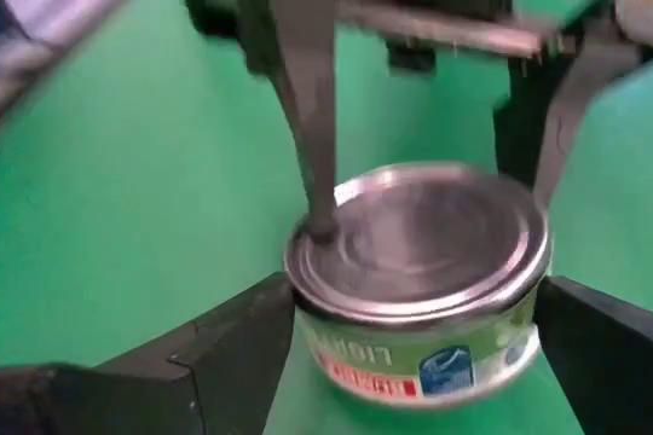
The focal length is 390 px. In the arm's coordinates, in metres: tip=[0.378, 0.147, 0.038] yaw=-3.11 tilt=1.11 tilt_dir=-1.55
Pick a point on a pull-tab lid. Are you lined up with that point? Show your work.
Pull-tab lid: at (435, 255)
Going straight down, the gripper lands at: (413, 290)
Gap right in the picture ~ 0.009 m
Gap up in the picture ~ 0.017 m
Picture right, in the arm's axes = (cos(yaw), sin(yaw)) = (cos(-3.11), sin(-3.11)) = (-1.000, -0.032)
Picture up, in the arm's axes = (-sin(yaw), cos(yaw)) = (0.032, -1.000)
Move = gap right * picture right + gap up * picture up = 0.009 * (-1.000, -0.032) + 0.017 * (0.032, -1.000) = (-0.008, -0.017) m
Goal = tip + move = (0.378, 0.147) + (-0.008, -0.017) = (0.370, 0.130) m
Distance to move = sqrt((-0.008)**2 + (-0.017)**2) = 0.019 m
Lined up (within 0.02 m)? 0.019 < 0.02, so yes
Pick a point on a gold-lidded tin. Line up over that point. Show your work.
Gold-lidded tin: at (416, 289)
Going straight down, the gripper lands at: (413, 290)
Gap right in the picture ~ 0.001 m
Gap up in the picture ~ 0.002 m
Picture right, in the arm's axes = (cos(yaw), sin(yaw)) = (cos(-3.11), sin(-3.11)) = (-1.000, -0.032)
Picture up, in the arm's axes = (-sin(yaw), cos(yaw)) = (0.032, -1.000)
Move = gap right * picture right + gap up * picture up = 0.001 * (-1.000, -0.032) + 0.002 * (0.032, -1.000) = (-0.001, -0.002) m
Goal = tip + move = (0.378, 0.147) + (-0.001, -0.002) = (0.377, 0.145) m
Distance to move = sqrt((-0.001)**2 + (-0.002)**2) = 0.002 m
Already lined up (within 0.02 m)? 0.002 < 0.02, so yes
